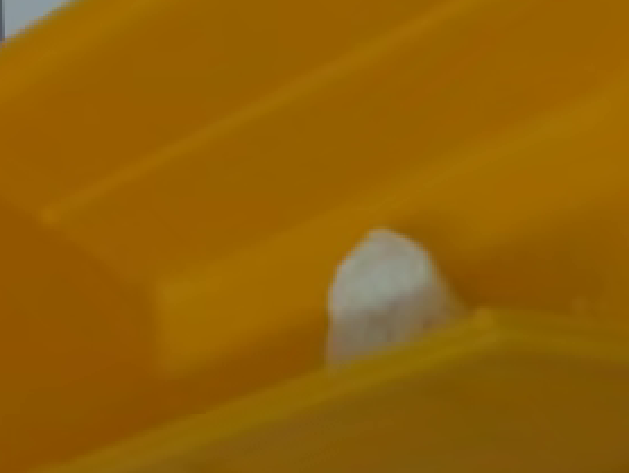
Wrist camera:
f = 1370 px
Input: Depth reading at the surface at (x=415, y=451)?
A) 0.186 m B) 0.298 m
Output: B
Input: Depth reading at the surface at (x=385, y=265)?
A) 0.380 m B) 0.200 m C) 0.105 m
Output: A
Input: Depth reading at the surface at (x=304, y=453)?
A) 0.535 m B) 1.849 m C) 0.288 m D) 0.995 m
Output: C
